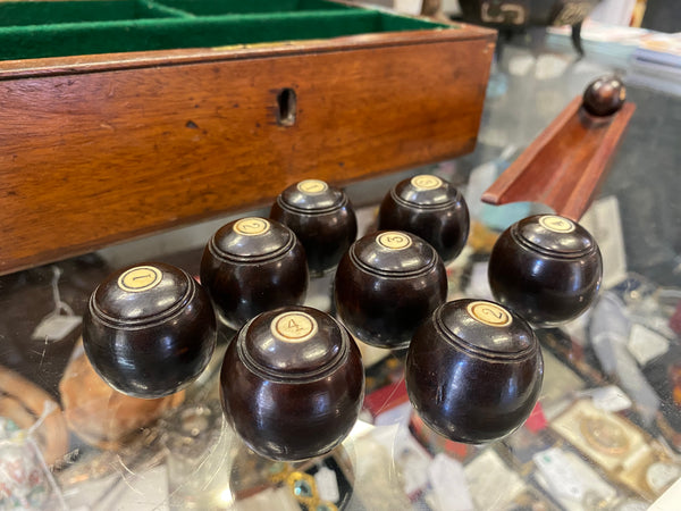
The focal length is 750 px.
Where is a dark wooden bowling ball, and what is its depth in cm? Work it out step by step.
Location: (292, 383)
Edges: (285, 460), (300, 307)
Apparent size = √((300 - 285)² + (460 - 307)²) = 154 px
Actual size ≈ 6.2 cm
Distance = focal length × actual size / apparent size = 750 × 6.2 / 154 = 30.2 cm
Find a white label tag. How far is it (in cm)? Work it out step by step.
Location: (560, 474)
Edges: (540, 452), (581, 499)
Apparent size = √((581 - 540)² + (499 - 452)²) = 62 px
Actual size ≈ 2.8 cm
Distance = focal length × actual size / apparent size = 750 × 2.8 / 62 = 33.9 cm
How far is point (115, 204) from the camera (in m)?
0.436
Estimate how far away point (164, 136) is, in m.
0.436
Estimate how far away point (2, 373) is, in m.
0.375
